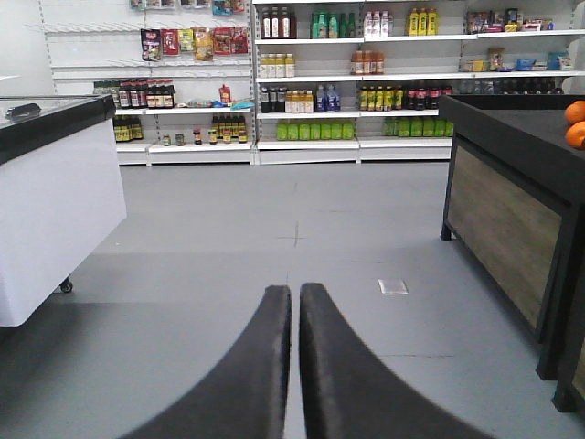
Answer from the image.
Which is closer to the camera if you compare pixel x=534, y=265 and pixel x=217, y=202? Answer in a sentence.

Pixel x=534, y=265 is in front.

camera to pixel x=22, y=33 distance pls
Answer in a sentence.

Its depth is about 3.64 meters.

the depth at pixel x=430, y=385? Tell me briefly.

Roughly 1.42 meters from the viewpoint.

